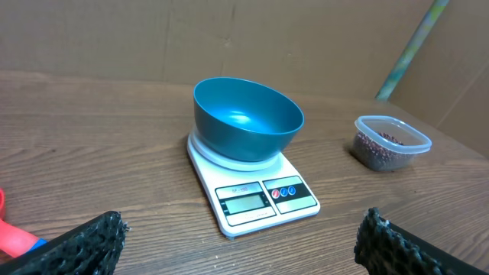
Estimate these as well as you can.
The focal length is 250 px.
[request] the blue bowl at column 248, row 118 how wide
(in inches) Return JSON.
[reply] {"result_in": 5.3}
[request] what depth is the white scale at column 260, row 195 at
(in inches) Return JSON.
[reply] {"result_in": 13.0}
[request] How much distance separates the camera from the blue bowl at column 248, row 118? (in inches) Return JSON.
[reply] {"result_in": 17.6}
